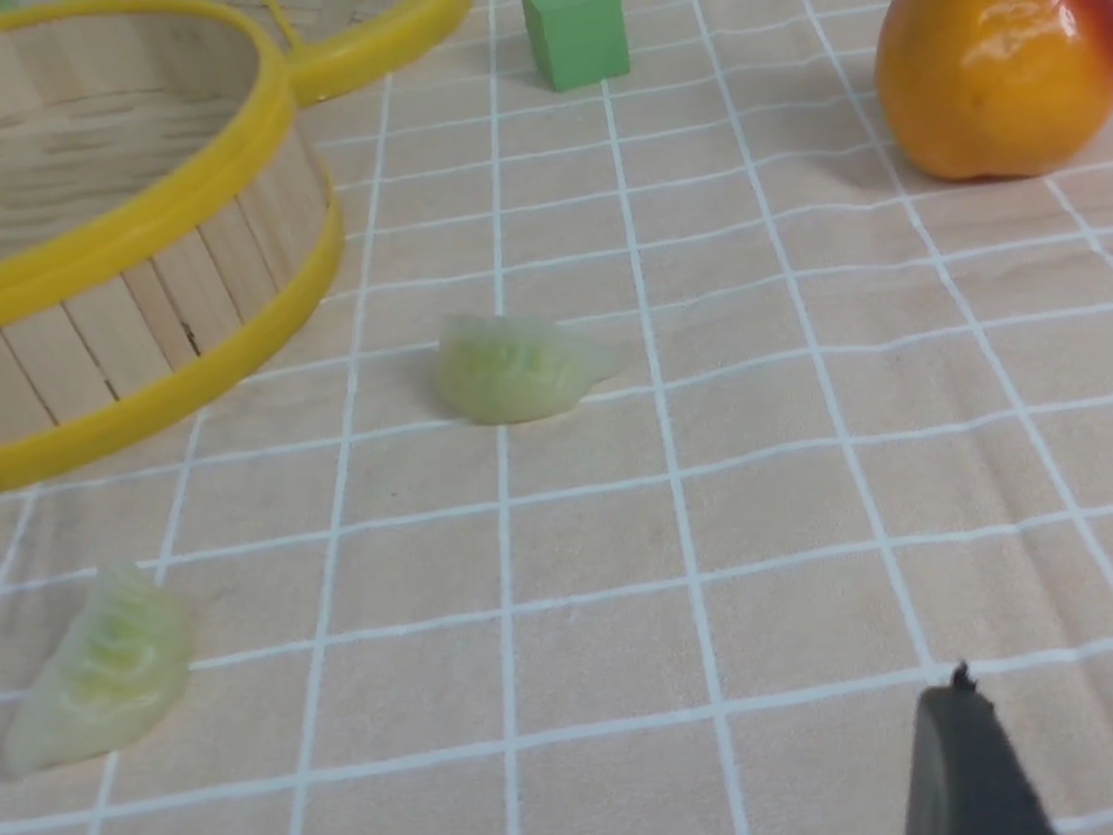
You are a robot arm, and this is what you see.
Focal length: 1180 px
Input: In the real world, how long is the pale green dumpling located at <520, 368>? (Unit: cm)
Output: 5.4 cm
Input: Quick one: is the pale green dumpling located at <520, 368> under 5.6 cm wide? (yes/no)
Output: yes
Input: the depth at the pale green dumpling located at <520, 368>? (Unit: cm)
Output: 34.0 cm
